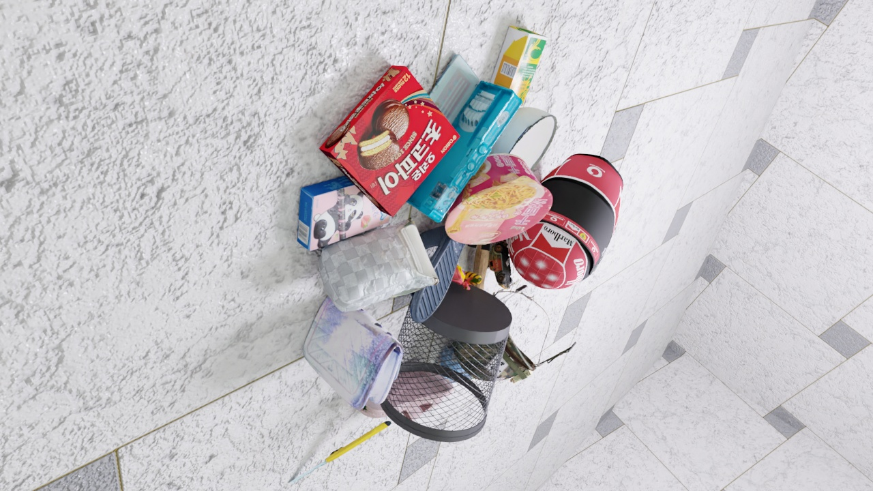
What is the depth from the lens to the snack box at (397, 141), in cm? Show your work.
Edge pixels: (430, 97), (354, 184)
True size across the view ≈ 15.6 cm
Size in pixels = √((430 − 354)² + (184 − 97)²) = 116 px
Focal length ≈ 630 px
Distance from the camera = focal length × true size / size in pixels = 630 × 15.6 / 116 = 84.7 cm
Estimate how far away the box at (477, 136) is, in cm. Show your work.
Edge pixels: (489, 82), (411, 205)
True size across the view ≈ 22.0 cm
Size in pixels = √((489 − 411)² + (205 − 82)²) = 146 px
Distance from the camera = focal length × true size / size in pixels = 630 × 22.0 / 146 = 94.9 cm
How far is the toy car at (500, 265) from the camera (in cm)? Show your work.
Edge pixels: (497, 242), (503, 288)
True size across the view ≈ 9.8 cm
Size in pixels = √((503 − 497)² + (288 − 242)²) = 46 px
Distance from the camera = focal length × true size / size in pixels = 630 × 9.8 / 46 = 134.2 cm
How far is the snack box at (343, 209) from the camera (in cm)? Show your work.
Edge pixels: (303, 247), (389, 215)
True size across the view ≈ 13.1 cm
Size in pixels = √((389 − 303)² + (247 − 215)²) = 92 px
Distance from the camera = focal length × true size / size in pixels = 630 × 13.1 / 92 = 89.7 cm
